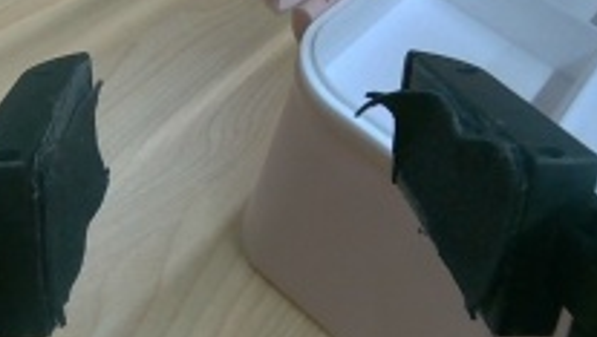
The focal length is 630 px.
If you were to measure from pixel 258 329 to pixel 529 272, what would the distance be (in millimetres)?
209

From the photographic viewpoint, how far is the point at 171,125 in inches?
12.82

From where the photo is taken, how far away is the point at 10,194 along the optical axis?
7.2cm

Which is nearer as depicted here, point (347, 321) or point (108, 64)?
point (347, 321)

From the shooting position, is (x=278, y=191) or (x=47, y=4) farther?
(x=47, y=4)

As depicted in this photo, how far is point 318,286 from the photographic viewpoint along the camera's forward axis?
0.871 ft

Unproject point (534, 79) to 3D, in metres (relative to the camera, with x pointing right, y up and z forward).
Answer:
(0.091, 0.036, 0.259)

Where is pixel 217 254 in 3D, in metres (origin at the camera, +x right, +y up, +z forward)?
(-0.038, -0.040, 0.293)

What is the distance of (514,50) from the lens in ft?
0.863

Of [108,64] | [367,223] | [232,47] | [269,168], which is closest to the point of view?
[367,223]

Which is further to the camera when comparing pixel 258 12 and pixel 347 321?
pixel 258 12

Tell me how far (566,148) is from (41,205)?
65 millimetres

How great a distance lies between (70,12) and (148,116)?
0.289 ft

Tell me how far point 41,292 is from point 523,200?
0.200ft

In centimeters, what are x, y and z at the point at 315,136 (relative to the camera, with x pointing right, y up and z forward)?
(0.5, 1.0, 20.4)

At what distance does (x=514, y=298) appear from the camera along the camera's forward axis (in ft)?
0.281

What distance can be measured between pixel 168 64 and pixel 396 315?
7.43 inches

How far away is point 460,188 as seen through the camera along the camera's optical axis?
9.1cm

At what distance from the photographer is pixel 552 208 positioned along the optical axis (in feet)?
0.266

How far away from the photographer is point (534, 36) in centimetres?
26.1

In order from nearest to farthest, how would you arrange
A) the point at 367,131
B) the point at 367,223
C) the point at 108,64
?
the point at 367,131 < the point at 367,223 < the point at 108,64

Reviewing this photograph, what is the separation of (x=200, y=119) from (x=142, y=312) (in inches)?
4.33

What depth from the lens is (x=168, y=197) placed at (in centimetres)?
30.2
